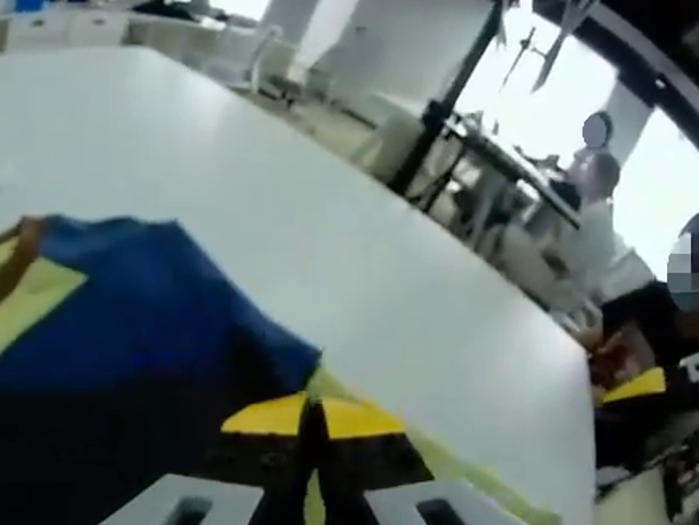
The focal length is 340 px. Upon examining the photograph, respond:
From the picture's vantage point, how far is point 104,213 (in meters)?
0.201

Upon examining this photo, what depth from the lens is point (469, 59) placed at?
1.887ft

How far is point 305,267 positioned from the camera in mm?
267

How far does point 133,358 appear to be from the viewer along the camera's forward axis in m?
0.138

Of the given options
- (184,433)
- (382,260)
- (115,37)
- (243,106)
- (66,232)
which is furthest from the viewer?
(115,37)

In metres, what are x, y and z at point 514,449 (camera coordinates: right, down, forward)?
(0.133, 0.144, 0.213)

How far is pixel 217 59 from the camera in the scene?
1.842 meters

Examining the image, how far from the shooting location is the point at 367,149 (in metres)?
2.037

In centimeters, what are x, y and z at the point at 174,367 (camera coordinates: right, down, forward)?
(-8.5, 5.3, 14.6)

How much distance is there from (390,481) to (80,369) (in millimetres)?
145

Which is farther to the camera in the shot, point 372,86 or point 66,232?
point 372,86

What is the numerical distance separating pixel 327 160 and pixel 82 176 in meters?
0.340

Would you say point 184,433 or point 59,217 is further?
point 59,217

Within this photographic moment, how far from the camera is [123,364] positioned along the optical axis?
133 millimetres

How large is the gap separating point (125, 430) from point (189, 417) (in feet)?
0.103

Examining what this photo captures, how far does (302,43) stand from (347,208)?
393.1 centimetres

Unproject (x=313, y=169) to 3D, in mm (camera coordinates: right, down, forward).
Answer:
(-45, -121, 430)

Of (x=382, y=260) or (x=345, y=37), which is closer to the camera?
(x=382, y=260)

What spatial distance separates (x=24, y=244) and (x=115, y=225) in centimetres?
7.0

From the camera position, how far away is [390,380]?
0.217m

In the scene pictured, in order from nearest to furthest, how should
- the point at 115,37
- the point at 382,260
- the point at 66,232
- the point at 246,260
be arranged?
the point at 66,232, the point at 246,260, the point at 382,260, the point at 115,37

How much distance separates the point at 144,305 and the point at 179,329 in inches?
1.02

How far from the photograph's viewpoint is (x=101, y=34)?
4.171 ft
